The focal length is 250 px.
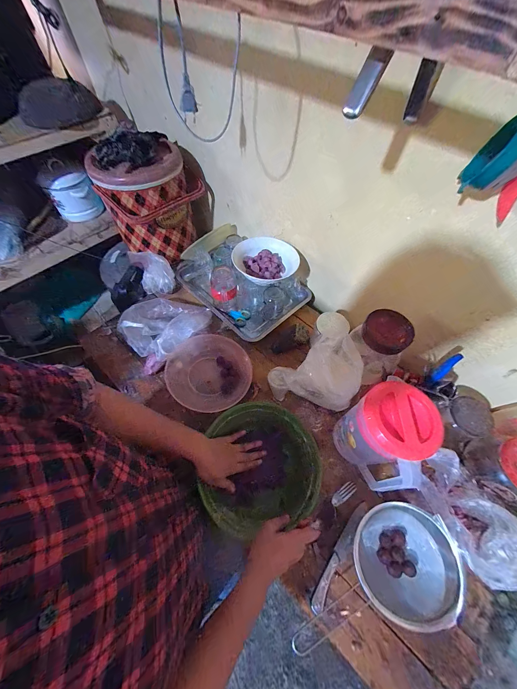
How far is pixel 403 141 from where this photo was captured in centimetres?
43.5

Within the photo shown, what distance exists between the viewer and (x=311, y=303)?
0.861 metres

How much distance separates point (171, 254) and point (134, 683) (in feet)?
3.245

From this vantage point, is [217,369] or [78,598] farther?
[217,369]

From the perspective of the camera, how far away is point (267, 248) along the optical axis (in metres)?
0.765

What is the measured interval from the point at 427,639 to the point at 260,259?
0.893 m

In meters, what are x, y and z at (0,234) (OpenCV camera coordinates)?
(-0.982, -0.420, 0.953)

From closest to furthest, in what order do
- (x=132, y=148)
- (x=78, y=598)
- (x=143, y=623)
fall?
1. (x=78, y=598)
2. (x=143, y=623)
3. (x=132, y=148)

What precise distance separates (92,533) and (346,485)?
1.688 feet

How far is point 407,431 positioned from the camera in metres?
0.405

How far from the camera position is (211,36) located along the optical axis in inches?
20.11

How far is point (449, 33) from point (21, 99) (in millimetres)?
1165

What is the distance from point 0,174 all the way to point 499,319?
5.257ft

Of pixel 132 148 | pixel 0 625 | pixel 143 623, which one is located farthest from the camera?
pixel 132 148

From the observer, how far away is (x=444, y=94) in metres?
0.366

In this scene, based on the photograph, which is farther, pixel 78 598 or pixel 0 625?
pixel 78 598

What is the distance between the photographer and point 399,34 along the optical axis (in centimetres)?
22.6

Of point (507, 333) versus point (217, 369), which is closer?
point (507, 333)

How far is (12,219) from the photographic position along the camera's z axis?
3.126 ft

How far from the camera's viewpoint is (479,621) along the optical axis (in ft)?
1.523

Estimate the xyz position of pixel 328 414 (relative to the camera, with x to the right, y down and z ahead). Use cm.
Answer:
(18.1, 18.0, 64.5)

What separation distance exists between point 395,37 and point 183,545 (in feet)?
1.895

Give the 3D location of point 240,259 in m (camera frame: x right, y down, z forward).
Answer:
(-0.054, -0.259, 0.766)
